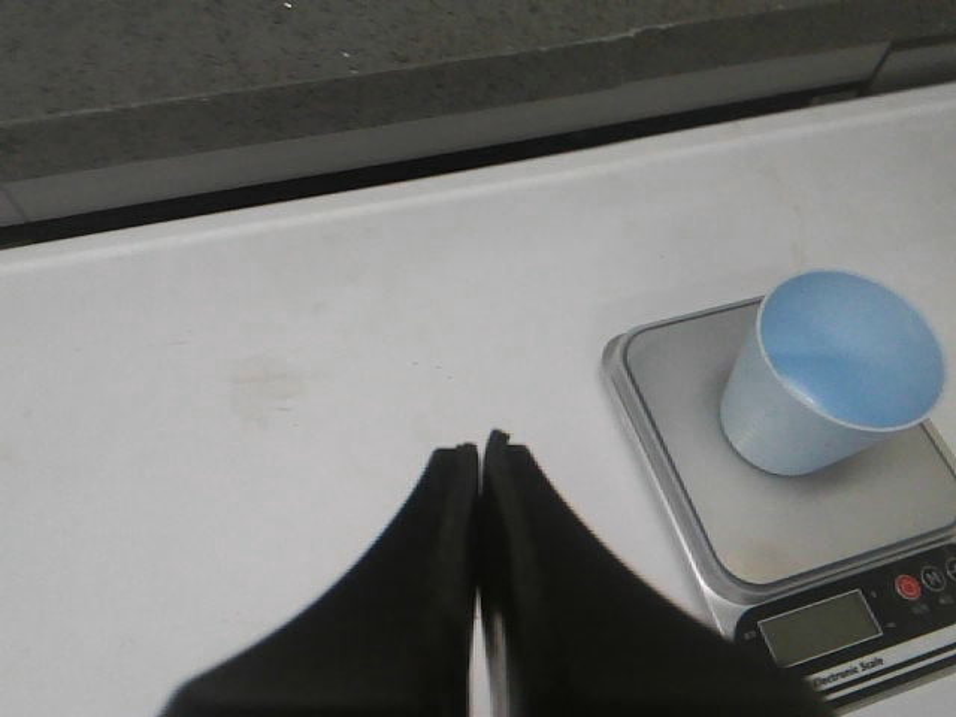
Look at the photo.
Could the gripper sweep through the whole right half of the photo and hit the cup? yes
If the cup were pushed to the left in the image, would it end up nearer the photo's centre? yes
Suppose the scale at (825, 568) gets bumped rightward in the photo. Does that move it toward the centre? no
